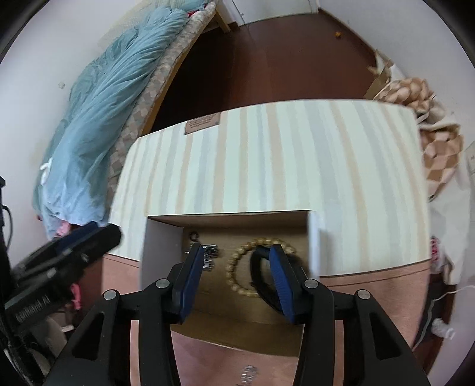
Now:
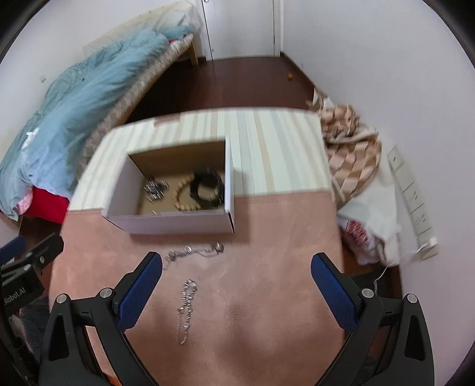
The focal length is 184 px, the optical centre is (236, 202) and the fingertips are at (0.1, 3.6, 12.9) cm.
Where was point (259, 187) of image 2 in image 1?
[350, 260]
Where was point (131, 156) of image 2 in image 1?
[158, 219]
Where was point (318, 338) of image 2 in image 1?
out of view
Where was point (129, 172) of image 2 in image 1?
[159, 236]
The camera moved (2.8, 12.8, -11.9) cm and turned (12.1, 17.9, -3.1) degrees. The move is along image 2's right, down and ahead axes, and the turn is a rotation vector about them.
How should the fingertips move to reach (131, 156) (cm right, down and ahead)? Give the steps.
Match in image 1: (158, 219)
Lens distortion: too large to triangulate
Estimated depth ≈ 27.1 cm
Right of the camera ≈ -17.9 cm
Down from the camera ≈ -7.8 cm
From the fingertips = (right, down, depth) - fingertips = (-17.9, -7.8, 27.1) - (0.1, 3.6, 12.9) = (-18.0, -11.4, 14.2) cm
Would the fingertips close on that exact spot? no
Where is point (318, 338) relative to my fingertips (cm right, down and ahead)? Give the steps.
Match in image 1: out of view, so can't triangulate
Estimated depth ≈ 17.5 cm
Right of the camera ≈ 10.8 cm
Down from the camera ≈ 18.0 cm
From the fingertips = (right, down, depth) - fingertips = (10.8, 18.0, 17.5) - (0.1, 3.6, 12.9) = (10.7, 14.4, 4.6) cm
Would the fingertips close on that exact spot? no
